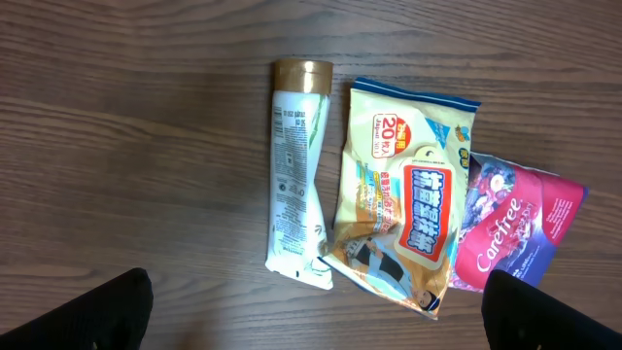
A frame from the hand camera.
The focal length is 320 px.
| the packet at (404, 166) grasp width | 11 cm |
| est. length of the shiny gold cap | 5 cm |
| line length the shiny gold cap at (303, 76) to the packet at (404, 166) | 12 cm |
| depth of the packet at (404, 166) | 28 cm |
